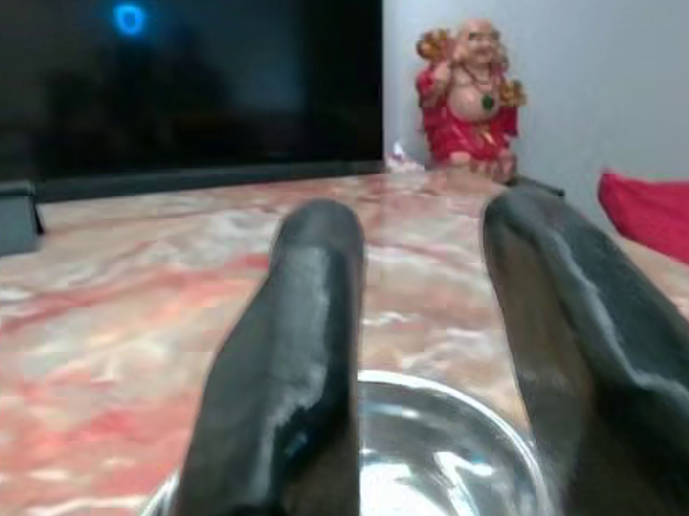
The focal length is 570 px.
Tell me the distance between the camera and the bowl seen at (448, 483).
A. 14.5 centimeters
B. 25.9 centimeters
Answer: B.
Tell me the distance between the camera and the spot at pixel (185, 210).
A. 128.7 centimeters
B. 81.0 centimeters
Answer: B.
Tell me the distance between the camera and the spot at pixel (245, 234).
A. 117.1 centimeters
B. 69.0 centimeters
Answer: B.
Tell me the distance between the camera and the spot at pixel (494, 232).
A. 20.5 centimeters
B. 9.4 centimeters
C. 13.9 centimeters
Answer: B.
